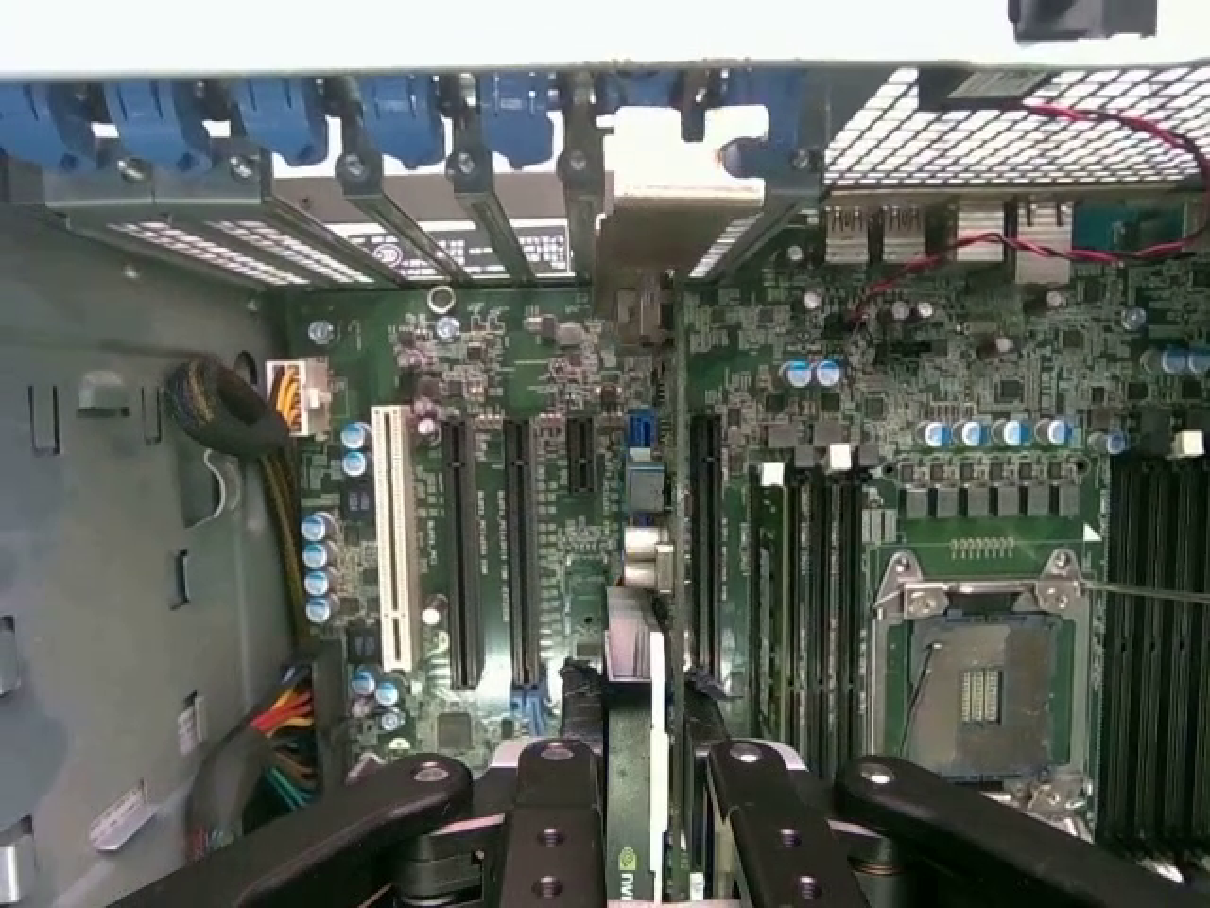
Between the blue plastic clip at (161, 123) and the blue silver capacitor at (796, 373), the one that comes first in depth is the blue plastic clip.
